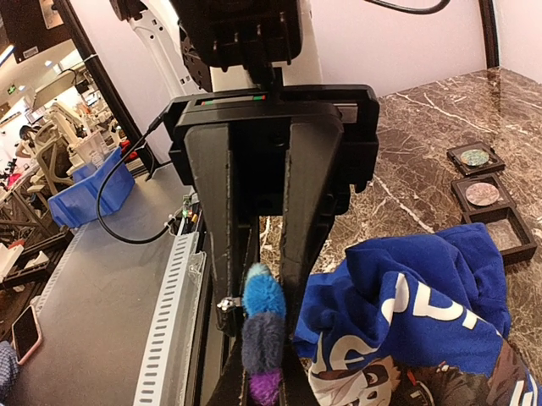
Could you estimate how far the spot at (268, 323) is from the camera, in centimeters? I'd estimate 7.3 cm.
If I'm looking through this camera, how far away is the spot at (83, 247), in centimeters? I'd say 58.6 cm.
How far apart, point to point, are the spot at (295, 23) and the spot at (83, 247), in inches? The distance is about 27.0 in.
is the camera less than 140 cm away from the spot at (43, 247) yes
